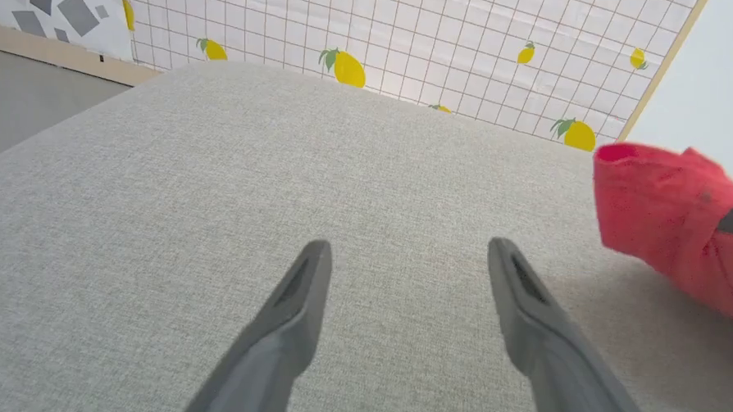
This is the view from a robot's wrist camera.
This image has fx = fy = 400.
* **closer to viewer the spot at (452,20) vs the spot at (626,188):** The spot at (626,188).
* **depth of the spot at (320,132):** 0.36m.
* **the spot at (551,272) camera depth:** 0.26m.
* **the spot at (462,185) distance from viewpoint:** 0.32m.
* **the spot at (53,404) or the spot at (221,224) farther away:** The spot at (221,224).
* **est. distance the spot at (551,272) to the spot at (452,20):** 0.75m.
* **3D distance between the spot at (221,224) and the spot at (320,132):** 0.14m.
